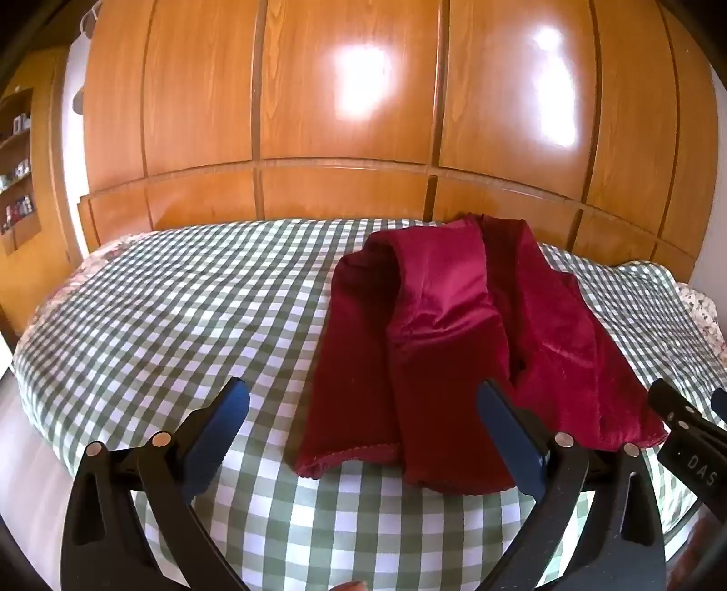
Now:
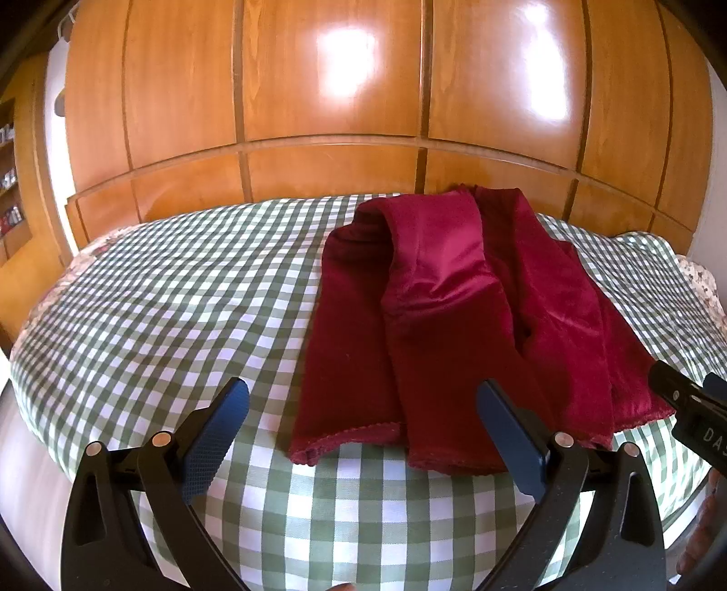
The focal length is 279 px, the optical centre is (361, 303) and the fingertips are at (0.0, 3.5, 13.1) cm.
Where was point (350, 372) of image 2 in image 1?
[354, 395]
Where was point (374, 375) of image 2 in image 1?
[376, 399]
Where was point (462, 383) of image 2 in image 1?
[457, 411]
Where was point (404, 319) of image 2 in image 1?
[407, 348]
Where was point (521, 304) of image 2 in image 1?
[518, 337]
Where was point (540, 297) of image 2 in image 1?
[537, 330]
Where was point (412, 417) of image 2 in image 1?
[409, 439]
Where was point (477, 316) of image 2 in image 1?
[476, 347]
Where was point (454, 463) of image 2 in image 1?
[447, 482]
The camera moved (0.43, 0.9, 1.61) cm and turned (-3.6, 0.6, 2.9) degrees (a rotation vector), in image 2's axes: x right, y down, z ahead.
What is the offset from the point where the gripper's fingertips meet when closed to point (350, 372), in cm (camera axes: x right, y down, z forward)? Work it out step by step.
Match in image 1: (354, 395)
Lens distortion: small
Corrected for the turn = (354, 395) rotated by (3.6, -0.6, -2.9) degrees = (355, 376)
Disparity in x = 355 − 350 = 5 px, too small to triangulate
Estimated depth ≈ 20.4 cm
Right of the camera ≈ -0.9 cm
Down from the camera ≈ 5.2 cm
Offset = (right, down, depth) − fingertips = (-0.9, 5.2, 20.4) − (0.0, 3.5, 13.1) = (-0.9, 1.7, 7.3) cm
Between the fingers? no
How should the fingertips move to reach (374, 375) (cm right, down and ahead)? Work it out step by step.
Match in image 1: (376, 399)
Lens distortion: small
Corrected for the turn = (376, 399) rotated by (3.6, -0.6, -2.9) degrees = (377, 379)
Disparity in y = 379 − 375 = 4 px, too small to triangulate
Estimated depth ≈ 20.1 cm
Right of the camera = (x − centre x) × depth / focal length = (374 − 361) × 20.1 / 279 = 0.9 cm
Down from the camera = (y − centre y) × depth / focal length = (375 − 303) × 20.1 / 279 = 5.2 cm
Offset = (right, down, depth) − fingertips = (0.9, 5.2, 20.1) − (0.0, 3.5, 13.1) = (0.9, 1.7, 7.0) cm
Between the fingers? no
